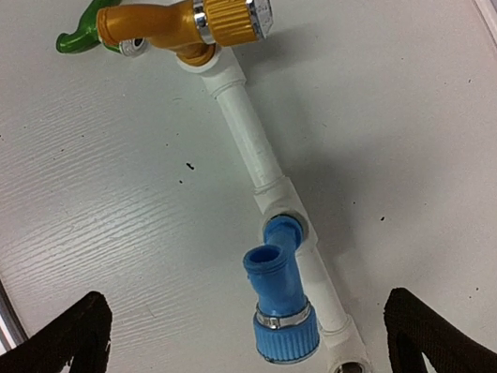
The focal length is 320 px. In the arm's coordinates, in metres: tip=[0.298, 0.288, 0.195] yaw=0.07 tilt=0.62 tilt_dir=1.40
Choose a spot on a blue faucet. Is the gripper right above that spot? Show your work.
Blue faucet: at (285, 321)
Spot straight below the gripper: (215, 234)
Error right in the picture ~ 0.029 m
Error up in the picture ~ -0.033 m
Picture right, in the arm's axes = (cos(yaw), sin(yaw)) = (cos(0.07), sin(0.07)) = (0.998, 0.070)
Picture up, in the arm's axes = (-sin(yaw), cos(yaw)) = (-0.070, 0.998)
Move = error right * picture right + error up * picture up = 0.029 * (0.998, 0.070) + (-0.033) * (-0.070, 0.998) = (0.031, -0.031) m
Target = tip + move = (0.298, 0.288) + (0.031, -0.031) = (0.329, 0.257) m
Distance to move = sqrt(0.031**2 + (-0.031)**2) = 0.044 m
Lined up (within 0.02 m)? 0.044 >= 0.02, so no
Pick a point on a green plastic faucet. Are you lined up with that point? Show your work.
Green plastic faucet: at (81, 40)
Spot straight below the gripper: (215, 234)
Error right in the picture ~ -0.134 m
Error up in the picture ~ 0.178 m
Picture right, in the arm's axes = (cos(yaw), sin(yaw)) = (cos(0.07), sin(0.07)) = (0.998, 0.070)
Picture up, in the arm's axes = (-sin(yaw), cos(yaw)) = (-0.070, 0.998)
Move = error right * picture right + error up * picture up = -0.134 * (0.998, 0.070) + 0.178 * (-0.070, 0.998) = (-0.146, 0.168) m
Target = tip + move = (0.298, 0.288) + (-0.146, 0.168) = (0.152, 0.456) m
Distance to move = sqrt((-0.146)**2 + 0.168**2) = 0.223 m
Lined up (within 0.02 m)? 0.223 >= 0.02, so no
